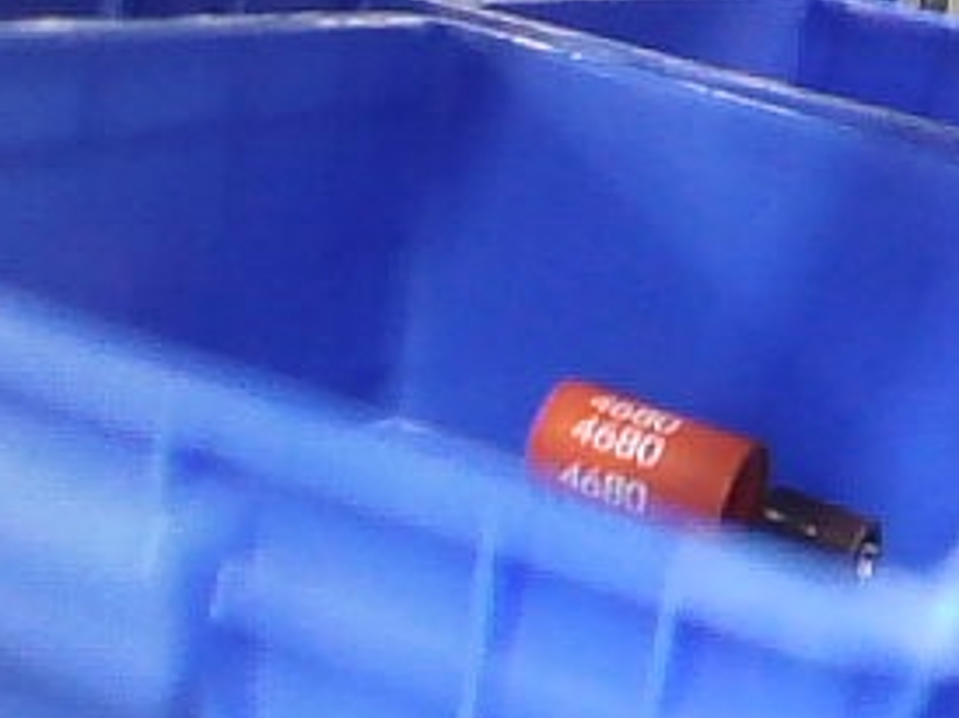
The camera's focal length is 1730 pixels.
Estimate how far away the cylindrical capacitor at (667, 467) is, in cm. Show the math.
Physical span ≈ 7.6 cm
Edge pixels: (538, 422), (759, 500)
Span in the image = √((759 - 538)² + (500 - 422)²) = 234 px
Depth = focal length · physical span / span in the image = 1730 · 7.6 / 234 = 56.2 cm
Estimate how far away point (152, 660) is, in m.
0.25
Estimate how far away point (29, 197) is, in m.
0.47
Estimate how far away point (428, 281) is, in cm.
65.6
